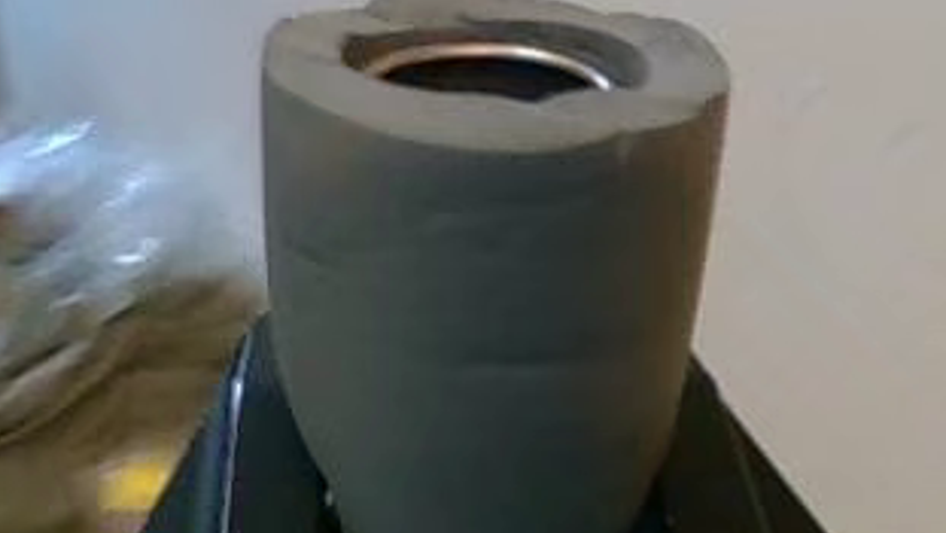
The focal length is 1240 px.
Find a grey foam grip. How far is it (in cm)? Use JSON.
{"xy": [485, 257], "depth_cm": 6.2}
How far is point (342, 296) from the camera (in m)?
0.066
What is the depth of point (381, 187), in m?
0.063
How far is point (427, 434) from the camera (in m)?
0.067
